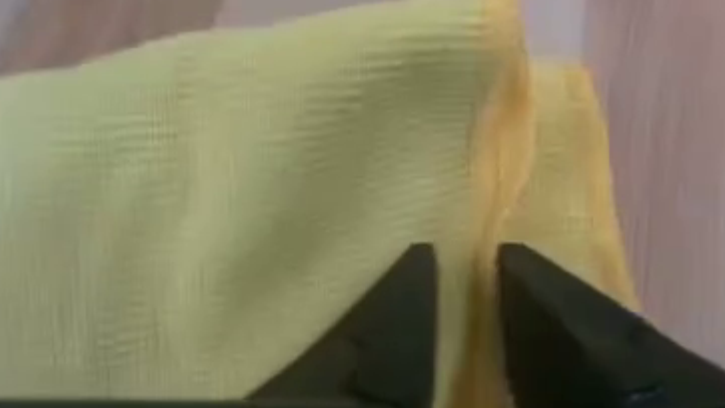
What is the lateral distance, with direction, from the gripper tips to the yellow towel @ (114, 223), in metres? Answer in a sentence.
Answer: The lateral move that lines the hand up with the yellow towel @ (114, 223) is 0.062 m left.
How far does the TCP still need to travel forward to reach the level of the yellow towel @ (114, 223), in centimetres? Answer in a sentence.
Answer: The axial distance from the jaws to the yellow towel @ (114, 223) is 0.9 cm.
